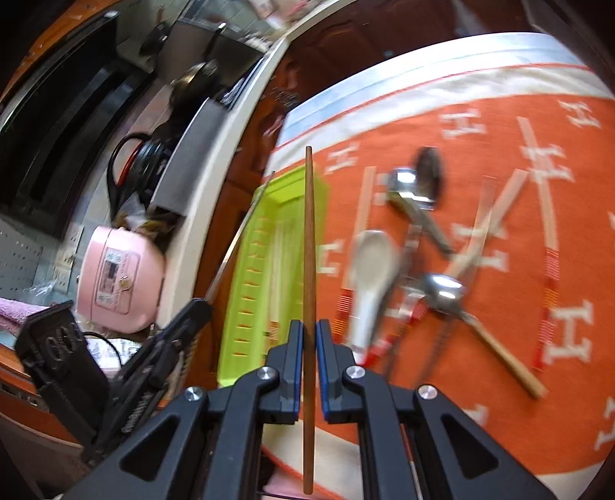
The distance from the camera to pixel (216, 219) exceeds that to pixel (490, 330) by 13.3 in.
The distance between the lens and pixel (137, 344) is 15.8 in.
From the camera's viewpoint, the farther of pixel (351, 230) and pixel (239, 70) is pixel (239, 70).
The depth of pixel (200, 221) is 16.7 in.
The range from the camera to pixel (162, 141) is 20.4 in.
